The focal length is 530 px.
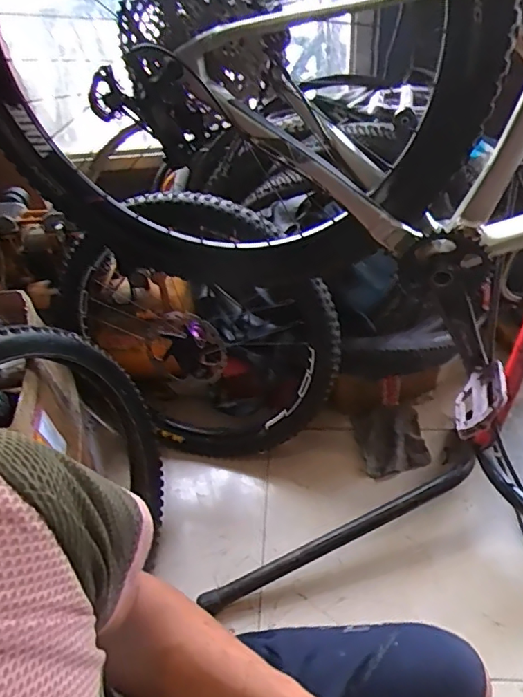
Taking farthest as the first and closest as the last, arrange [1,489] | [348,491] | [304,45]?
[304,45]
[348,491]
[1,489]

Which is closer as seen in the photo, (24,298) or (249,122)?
(249,122)

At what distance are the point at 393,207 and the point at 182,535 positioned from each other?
907 millimetres

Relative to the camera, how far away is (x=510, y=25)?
1.820 ft

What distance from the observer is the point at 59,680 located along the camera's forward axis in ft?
0.804

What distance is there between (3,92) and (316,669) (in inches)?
33.40

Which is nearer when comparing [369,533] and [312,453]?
[369,533]

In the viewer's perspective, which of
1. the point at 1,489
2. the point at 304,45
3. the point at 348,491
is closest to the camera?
the point at 1,489

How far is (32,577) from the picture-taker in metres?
0.237

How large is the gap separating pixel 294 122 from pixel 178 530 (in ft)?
3.416

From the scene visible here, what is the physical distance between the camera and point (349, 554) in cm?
115.2

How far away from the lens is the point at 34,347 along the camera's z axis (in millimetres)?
964

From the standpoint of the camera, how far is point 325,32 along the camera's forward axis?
2.227 metres

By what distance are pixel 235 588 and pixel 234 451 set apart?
0.353 meters

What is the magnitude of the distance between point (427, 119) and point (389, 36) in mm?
788

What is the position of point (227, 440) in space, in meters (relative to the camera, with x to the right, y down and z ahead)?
(-0.088, 0.242, 1.376)

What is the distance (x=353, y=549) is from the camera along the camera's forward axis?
115.6 cm

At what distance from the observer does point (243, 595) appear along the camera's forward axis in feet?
3.674

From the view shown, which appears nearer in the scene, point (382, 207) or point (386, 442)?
point (382, 207)

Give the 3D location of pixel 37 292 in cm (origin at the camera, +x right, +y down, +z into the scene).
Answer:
(-59.9, -15.0, 140.1)

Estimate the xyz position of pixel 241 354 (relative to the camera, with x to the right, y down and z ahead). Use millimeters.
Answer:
(-53, 15, 1354)

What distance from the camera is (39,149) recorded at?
0.810 meters

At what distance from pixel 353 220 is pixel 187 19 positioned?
33.5 centimetres
